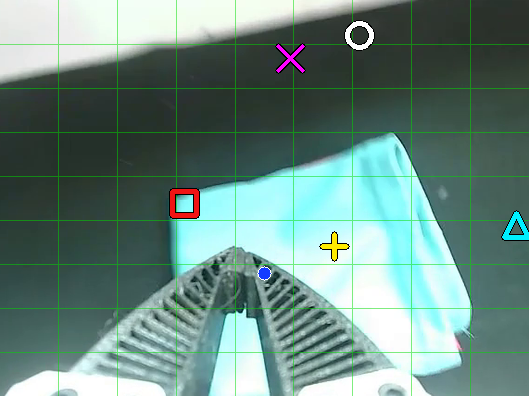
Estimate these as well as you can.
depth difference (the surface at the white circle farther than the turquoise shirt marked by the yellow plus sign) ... 85 mm
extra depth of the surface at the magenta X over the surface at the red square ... 56 mm
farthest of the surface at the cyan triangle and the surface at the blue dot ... the surface at the cyan triangle
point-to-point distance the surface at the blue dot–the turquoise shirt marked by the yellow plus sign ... 188 mm
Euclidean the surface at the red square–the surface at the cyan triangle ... 251 mm
